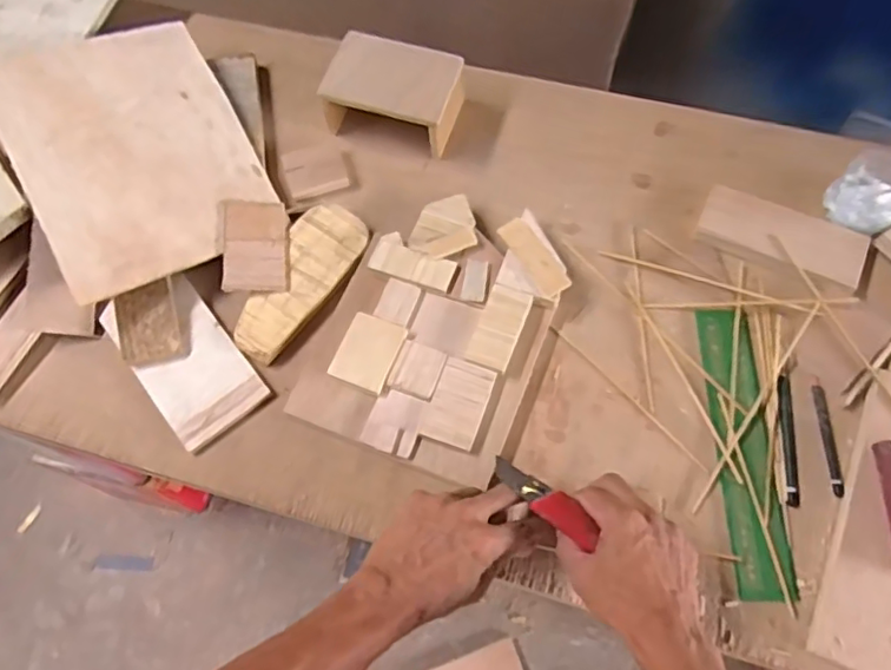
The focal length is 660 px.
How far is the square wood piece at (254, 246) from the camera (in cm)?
64.1
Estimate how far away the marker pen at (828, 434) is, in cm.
56.9
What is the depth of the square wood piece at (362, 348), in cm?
59.9
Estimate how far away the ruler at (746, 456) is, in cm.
57.3
